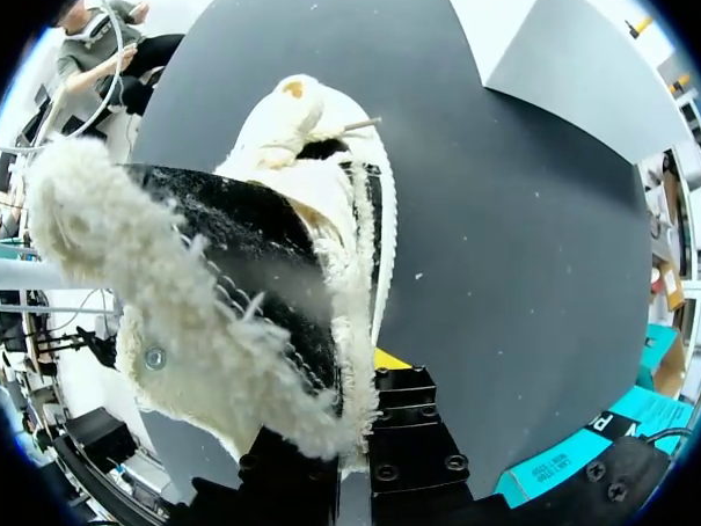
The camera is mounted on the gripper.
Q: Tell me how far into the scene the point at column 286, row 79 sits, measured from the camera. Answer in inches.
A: 6.3 inches
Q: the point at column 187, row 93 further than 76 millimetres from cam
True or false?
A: True
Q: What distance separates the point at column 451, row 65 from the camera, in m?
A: 0.155 metres
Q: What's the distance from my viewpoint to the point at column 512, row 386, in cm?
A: 14.6 centimetres
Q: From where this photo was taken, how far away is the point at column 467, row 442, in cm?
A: 14.6 centimetres
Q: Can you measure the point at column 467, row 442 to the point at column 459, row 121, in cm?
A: 26.0 centimetres
